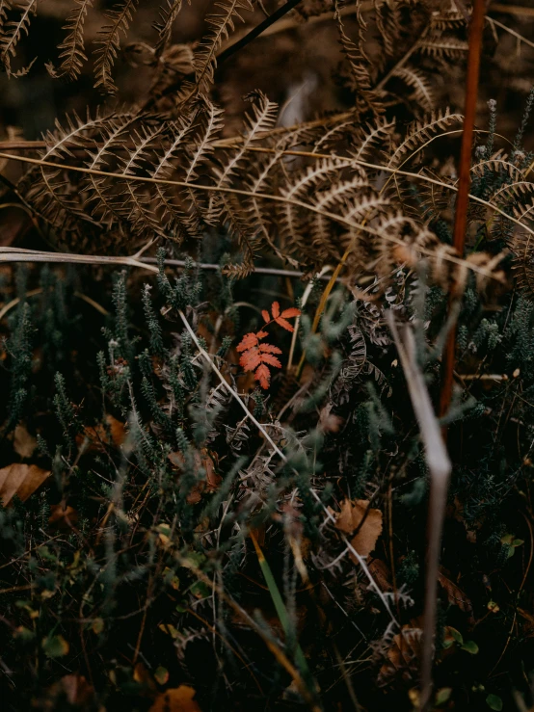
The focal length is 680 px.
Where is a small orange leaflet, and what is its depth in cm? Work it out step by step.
Pixel: (264, 352)
Opposite edges: (254, 378), (279, 304)
Size in the image = sqrt((279 - 254)^2 + (378 - 304)^2) = 78 px
True size ≈ 6.0 cm
Distance = focal length * true size / size in the image = 680 * 6.0 / 78 = 52.3 cm
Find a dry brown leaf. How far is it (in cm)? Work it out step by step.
Pixel: (357, 519)
Opposite edges: (349, 499), (370, 552)
Size in the image = sqrt((370 - 349)^2 + (552 - 499)^2) = 57 px
True size ≈ 3.8 cm
Distance = focal length * true size / size in the image = 680 * 3.8 / 57 = 45.3 cm
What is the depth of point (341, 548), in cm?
43.7
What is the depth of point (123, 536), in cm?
46.0
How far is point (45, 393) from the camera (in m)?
0.606
